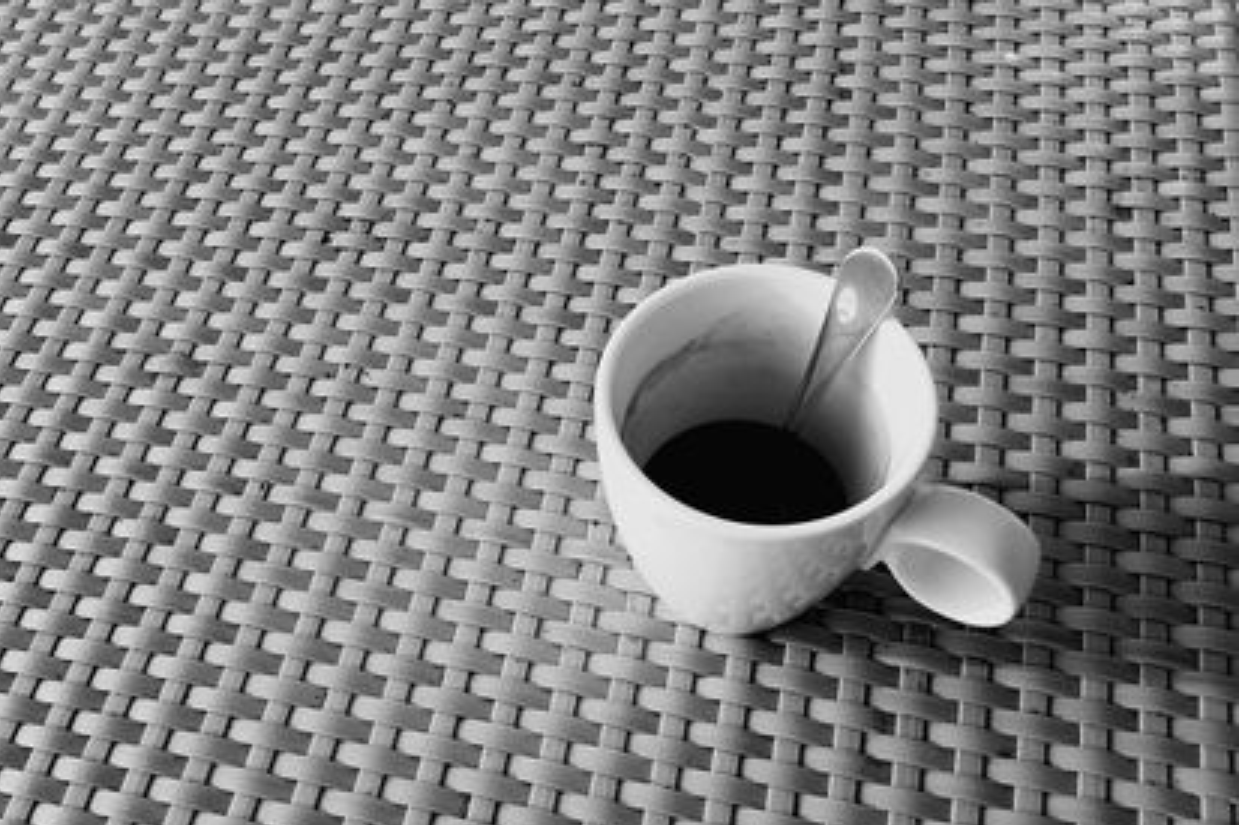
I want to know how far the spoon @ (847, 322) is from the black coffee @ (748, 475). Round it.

0.04 m

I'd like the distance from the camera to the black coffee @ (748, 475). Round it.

0.44 m

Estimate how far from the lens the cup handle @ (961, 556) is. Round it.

0.41 m

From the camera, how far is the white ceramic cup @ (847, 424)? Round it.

0.44 m

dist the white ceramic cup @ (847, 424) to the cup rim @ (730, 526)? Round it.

0.05 m

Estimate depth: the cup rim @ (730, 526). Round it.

0.40 m

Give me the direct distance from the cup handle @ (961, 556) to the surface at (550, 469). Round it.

0.10 m

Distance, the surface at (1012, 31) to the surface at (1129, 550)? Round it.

0.15 m

